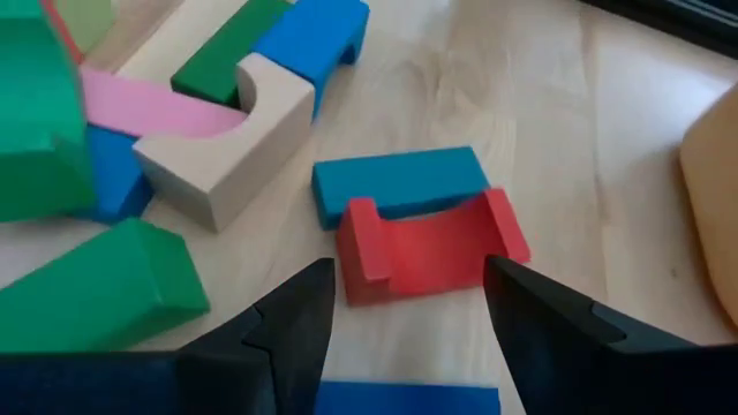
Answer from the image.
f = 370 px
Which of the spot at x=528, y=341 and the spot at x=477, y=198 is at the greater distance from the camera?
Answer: The spot at x=477, y=198, I'd say.
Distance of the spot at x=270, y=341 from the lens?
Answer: I'd estimate 6.1 cm.
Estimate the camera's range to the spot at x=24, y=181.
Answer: The depth is 9.8 cm.
